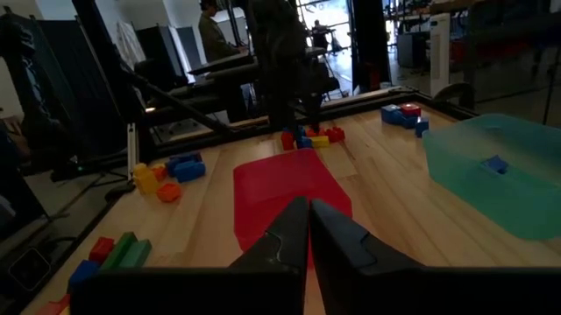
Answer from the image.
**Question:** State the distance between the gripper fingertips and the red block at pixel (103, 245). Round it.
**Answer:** Measured at the fingertips, my distance to the red block at pixel (103, 245) is 39 centimetres.

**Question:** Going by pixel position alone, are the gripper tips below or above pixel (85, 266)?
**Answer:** In the picture, the gripper tips are above pixel (85, 266).

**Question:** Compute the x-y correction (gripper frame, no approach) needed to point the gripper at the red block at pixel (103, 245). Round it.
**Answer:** The in-plane displacement from the gripper axis to the red block at pixel (103, 245) amounts to 26 centimetres to the left and 19 centimetres down.

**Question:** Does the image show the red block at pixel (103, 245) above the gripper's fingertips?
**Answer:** No.

